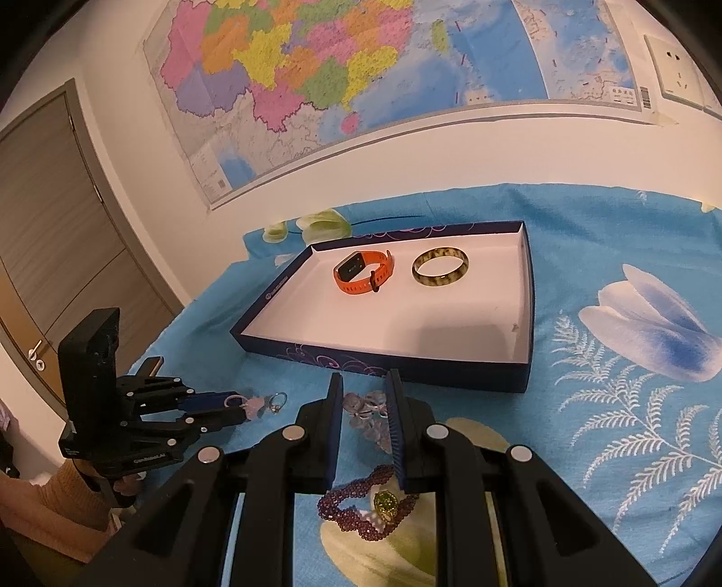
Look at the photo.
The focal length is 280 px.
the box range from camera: 211 millimeters.
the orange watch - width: 69 millimeters.
